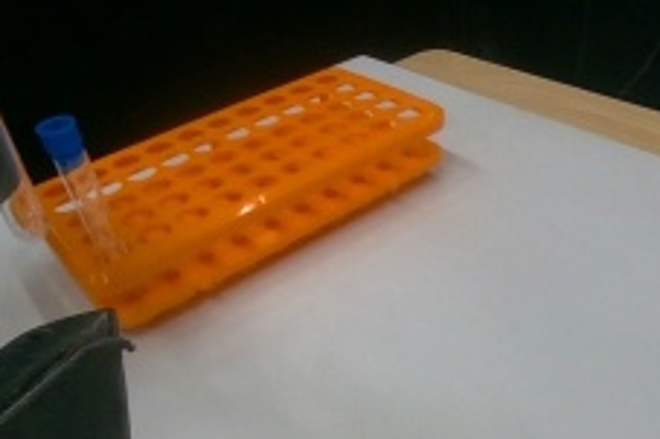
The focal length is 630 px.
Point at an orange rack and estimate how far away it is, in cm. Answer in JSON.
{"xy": [248, 178], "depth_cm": 36.3}
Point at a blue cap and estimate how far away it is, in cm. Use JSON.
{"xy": [59, 132], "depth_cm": 27.0}
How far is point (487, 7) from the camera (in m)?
1.519
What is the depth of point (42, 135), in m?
0.270
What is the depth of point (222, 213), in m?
0.339
